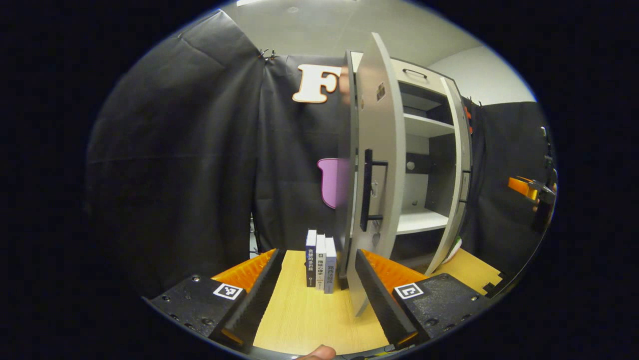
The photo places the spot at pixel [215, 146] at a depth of 439 mm.
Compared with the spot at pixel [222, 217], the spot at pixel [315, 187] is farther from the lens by 325 mm.
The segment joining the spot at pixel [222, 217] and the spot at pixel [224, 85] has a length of 564 mm.
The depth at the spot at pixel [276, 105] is 738 mm.
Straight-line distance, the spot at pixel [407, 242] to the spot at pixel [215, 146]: 977 mm.
